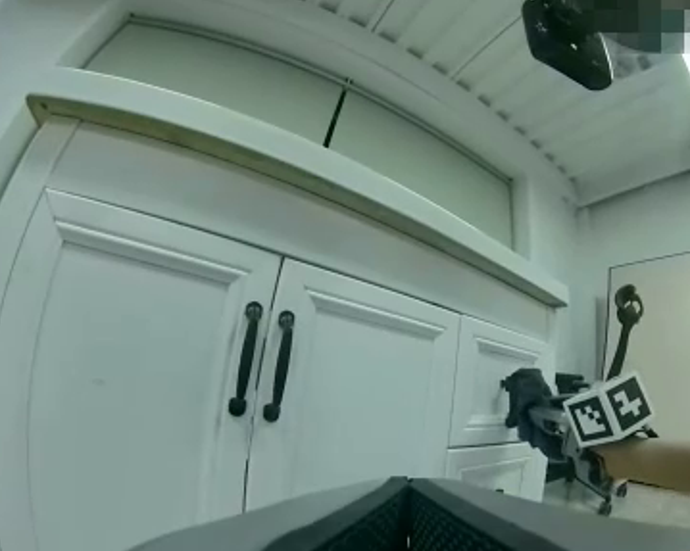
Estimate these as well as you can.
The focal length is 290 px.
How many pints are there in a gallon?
There are eight pints in a gallon.
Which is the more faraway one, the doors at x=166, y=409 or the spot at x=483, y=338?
spot at x=483, y=338
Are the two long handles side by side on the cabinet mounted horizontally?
No, those two handles are mounted upright, running roughly vertically.
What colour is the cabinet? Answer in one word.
White
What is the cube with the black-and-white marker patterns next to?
It is next to a person's forearm, near the drawers on the right.
